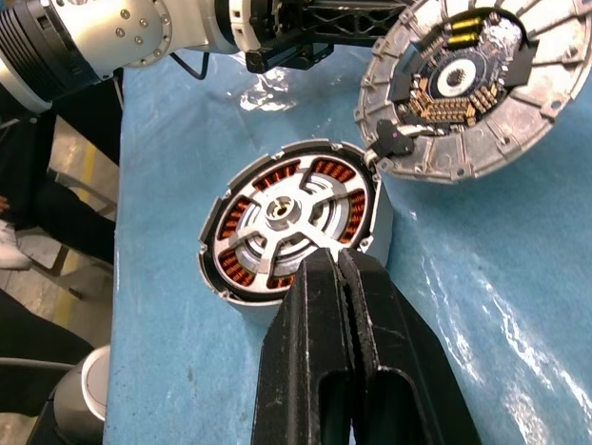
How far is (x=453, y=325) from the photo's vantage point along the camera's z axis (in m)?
0.148

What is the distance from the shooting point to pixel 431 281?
161mm

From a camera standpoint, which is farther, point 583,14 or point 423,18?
point 423,18

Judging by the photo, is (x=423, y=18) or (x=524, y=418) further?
(x=423, y=18)

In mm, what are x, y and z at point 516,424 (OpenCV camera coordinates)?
(73, 67, 125)

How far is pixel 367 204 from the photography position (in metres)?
0.156

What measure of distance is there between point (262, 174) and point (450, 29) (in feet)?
0.346

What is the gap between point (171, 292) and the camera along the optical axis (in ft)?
0.750

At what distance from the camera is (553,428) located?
12.1 centimetres

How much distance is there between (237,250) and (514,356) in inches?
4.70

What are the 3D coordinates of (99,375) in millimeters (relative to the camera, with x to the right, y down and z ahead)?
(-172, 135, 327)

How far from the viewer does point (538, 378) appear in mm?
129

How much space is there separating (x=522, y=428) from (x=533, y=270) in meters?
0.057

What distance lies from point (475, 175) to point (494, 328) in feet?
0.190

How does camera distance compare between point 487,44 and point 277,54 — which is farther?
point 277,54

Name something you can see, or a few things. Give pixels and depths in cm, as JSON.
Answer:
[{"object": "spoked rotor", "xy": [291, 221], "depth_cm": 16.6}]

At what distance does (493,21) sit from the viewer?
14.3 centimetres

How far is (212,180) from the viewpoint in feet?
0.908
